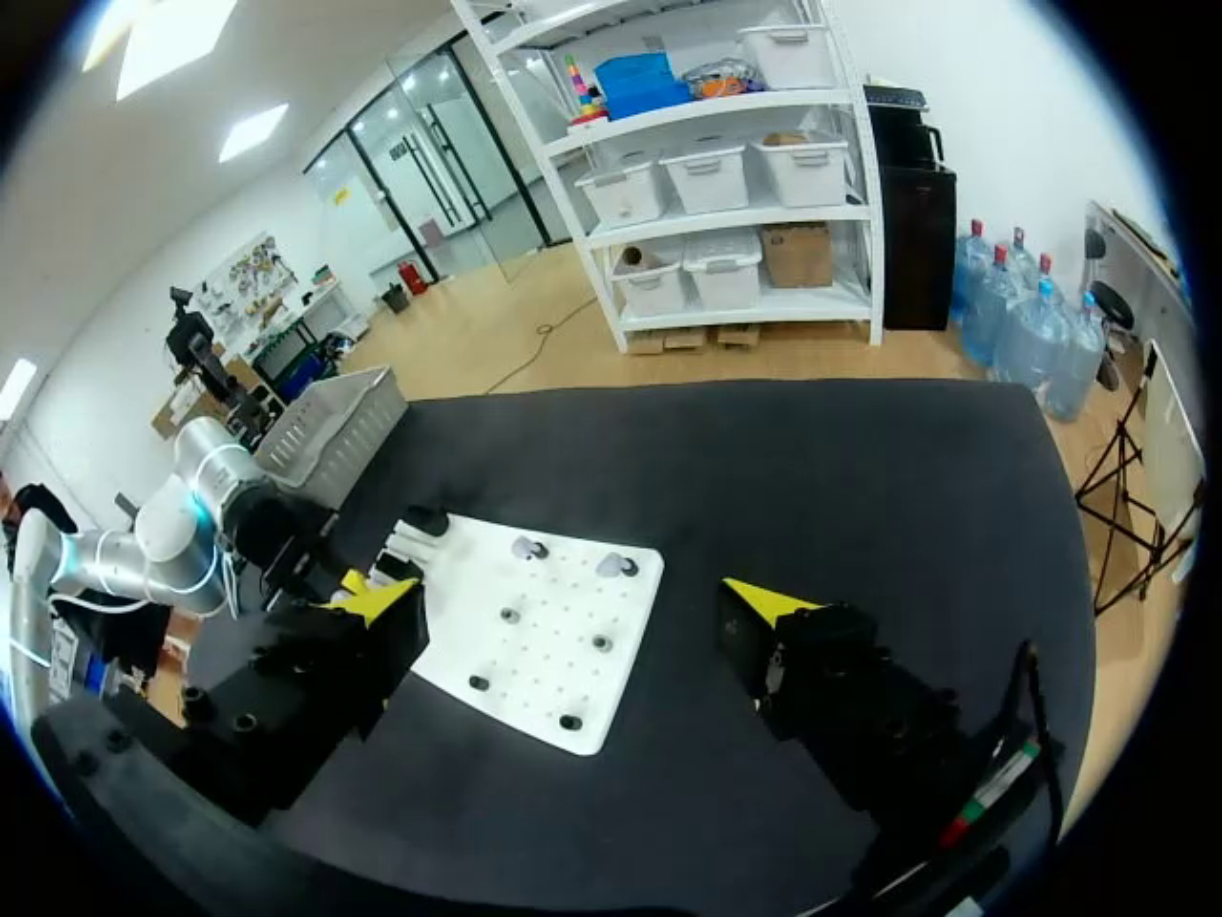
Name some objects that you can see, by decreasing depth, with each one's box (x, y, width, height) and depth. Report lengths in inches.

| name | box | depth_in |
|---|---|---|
| white plastic bin | [611, 243, 76, 74] | 60.6 |
| white plastic bin | [684, 229, 78, 82] | 52.5 |
| brown cardboard box | [760, 224, 72, 64] | 50.8 |
| white metal shelf | [619, 277, 252, 55] | 50.8 |
| white plastic bin | [575, 151, 89, 76] | 49.0 |
| white metal shelf | [588, 191, 283, 57] | 43.5 |
| white plastic bin | [659, 136, 89, 78] | 42.8 |
| white plastic bin | [752, 130, 96, 76] | 35.2 |
| gray plastic basket | [256, 367, 151, 143] | 26.8 |
| white perforated board | [409, 514, 255, 243] | 10.9 |

